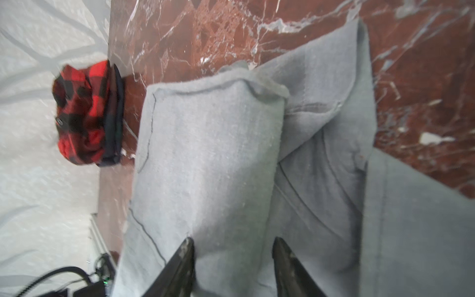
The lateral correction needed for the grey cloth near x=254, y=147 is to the right.
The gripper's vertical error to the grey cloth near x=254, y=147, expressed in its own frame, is 4.6cm up.
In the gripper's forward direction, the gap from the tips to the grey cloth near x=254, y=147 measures 2.2cm.
